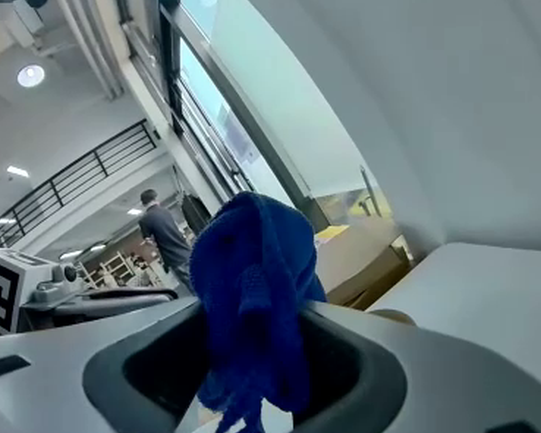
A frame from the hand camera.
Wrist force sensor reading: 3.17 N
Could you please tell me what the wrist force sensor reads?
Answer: It reads 3.17 N.
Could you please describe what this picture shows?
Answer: The picture shows a tilted view of a bright indoor space with a blue cloth in the foreground, white surfaces around it, tall windows, and a person standing in the background near a railed upper level.
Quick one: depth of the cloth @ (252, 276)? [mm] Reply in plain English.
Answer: The depth at the cloth @ (252, 276) is 81 mm.
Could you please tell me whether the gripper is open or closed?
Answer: The gripper appears to be closed around something.
